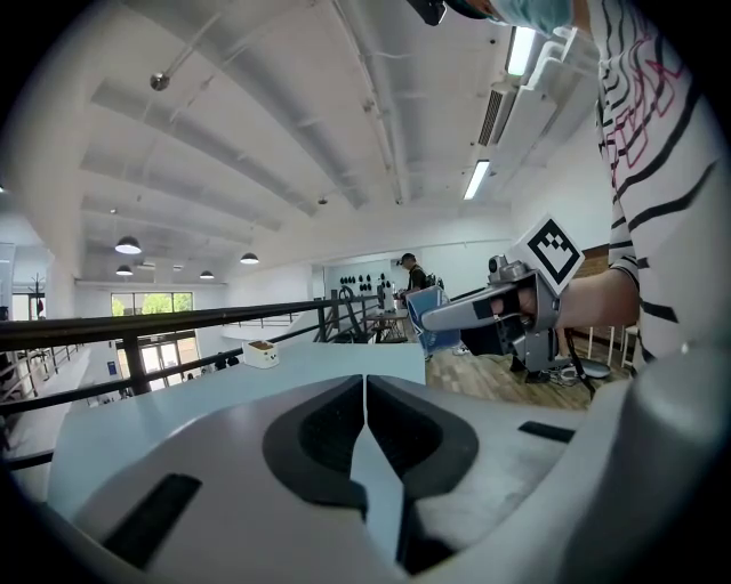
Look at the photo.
Say which is more distant from the camera: the spot at pixel (x=320, y=216) or the spot at pixel (x=303, y=197).
The spot at pixel (x=320, y=216).
Tell me: the spot at pixel (x=350, y=241) or the spot at pixel (x=408, y=186), which is nearer the camera?
The spot at pixel (x=408, y=186).
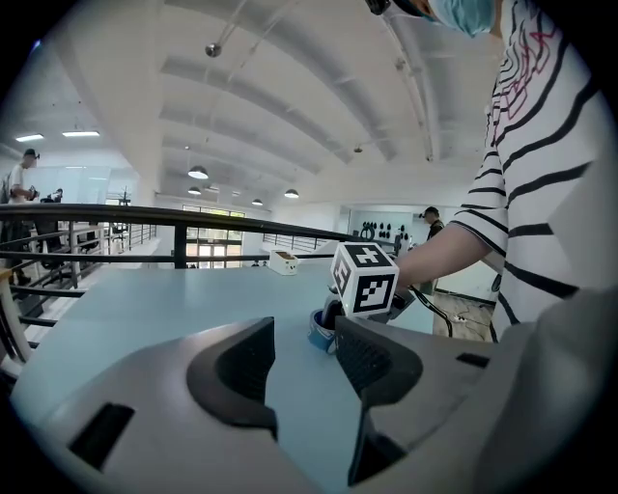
Say which is more distant from the camera: the spot at pixel (x=297, y=173) or the spot at pixel (x=364, y=183).
The spot at pixel (x=297, y=173).
Tell me: the spot at pixel (x=390, y=210) or the spot at pixel (x=425, y=176), which is nearer the camera?
The spot at pixel (x=425, y=176).
